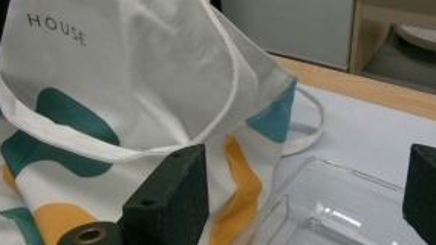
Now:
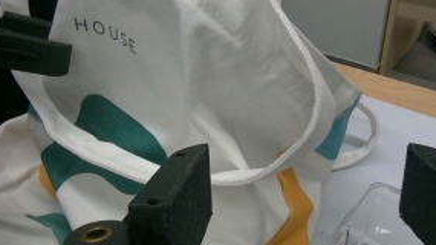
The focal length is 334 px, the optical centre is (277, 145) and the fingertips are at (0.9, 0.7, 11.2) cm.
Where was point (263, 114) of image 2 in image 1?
[203, 95]
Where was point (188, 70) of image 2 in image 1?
[129, 54]
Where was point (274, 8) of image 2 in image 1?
out of view
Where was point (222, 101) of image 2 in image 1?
[165, 85]
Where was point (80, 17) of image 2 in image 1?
[32, 13]
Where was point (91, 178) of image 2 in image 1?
[49, 164]
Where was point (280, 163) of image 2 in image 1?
[207, 133]
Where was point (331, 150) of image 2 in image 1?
[277, 134]
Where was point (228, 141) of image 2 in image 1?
[172, 120]
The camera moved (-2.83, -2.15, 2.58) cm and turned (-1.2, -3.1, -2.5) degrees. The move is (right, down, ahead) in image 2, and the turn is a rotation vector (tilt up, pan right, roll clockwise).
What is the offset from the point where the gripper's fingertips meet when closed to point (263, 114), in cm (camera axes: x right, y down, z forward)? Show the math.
Same point in image 1: (203, 95)
Lens distortion: small
Without the rotation = (203, 95) rotated by (1.2, 3.1, 2.5) degrees = (224, 86)
Parallax in x = 224 − 263 = -39 px
Pixels from centre = 224 − 277 = -53 px
Depth = (focal length × move right − pixels from centre × move ahead) ÷ parallax = (334 × (-2.83) − (-53) × 2.58) ÷ (-39) = (-945.22 − (-136.74)) ÷ (-39) = -808.48 ÷ (-39) = 20.7 cm
Right of the camera = (x − centre x) × depth ÷ focal length = (263 − 277) × 20.7 ÷ 334 = -0.9 cm
Down from the camera = (y − centre y) × depth ÷ focal length = (114 − 145) × 20.7 ÷ 334 = -1.9 cm
Offset = (right, down, depth) − fingertips = (-0.9, -1.9, 20.7) − (0.9, 0.7, 11.2) = (-1.8, -2.6, 9.5) cm
Would closing now pinch that exact spot? no
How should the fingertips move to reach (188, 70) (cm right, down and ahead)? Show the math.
Same point in image 1: (129, 54)
Lens distortion: small
Without the rotation = (129, 54) rotated by (1.2, 3.1, 2.5) degrees = (153, 43)
Parallax in x = 153 − 188 = -35 px
Pixels from centre = 153 − 277 = -124 px
Depth = (focal length × move right − pixels from centre × move ahead) ÷ parallax = (334 × (-2.83) − (-124) × 2.58) ÷ (-35) = (-945.22 − (-319.92)) ÷ (-35) = -625.3 ÷ (-35) = 17.9 cm
Right of the camera = (x − centre x) × depth ÷ focal length = (188 − 277) × 17.9 ÷ 334 = -4.8 cm
Down from the camera = (y − centre y) × depth ÷ focal length = (70 − 145) × 17.9 ÷ 334 = -4.0 cm
Offset = (right, down, depth) − fingertips = (-4.8, -4.0, 17.9) − (0.9, 0.7, 11.2) = (-5.7, -4.7, 6.7) cm
Would closing now pinch that exact spot? no
